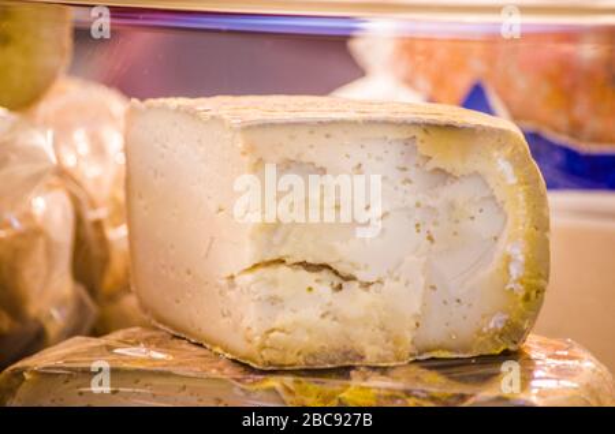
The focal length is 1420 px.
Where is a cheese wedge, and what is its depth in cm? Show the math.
Pixel: (351, 264)
Opposite edges: (130, 206), (548, 255)
Apparent size = sqrt((548 - 130)^2 + (255 - 206)^2) = 421 px
True size ≈ 17.0 cm
Distance = focal length * true size / apparent size = 1420 * 17.0 / 421 = 57.3 cm
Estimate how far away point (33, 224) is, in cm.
65.2
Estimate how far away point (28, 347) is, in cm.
65.0
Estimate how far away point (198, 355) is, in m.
0.578
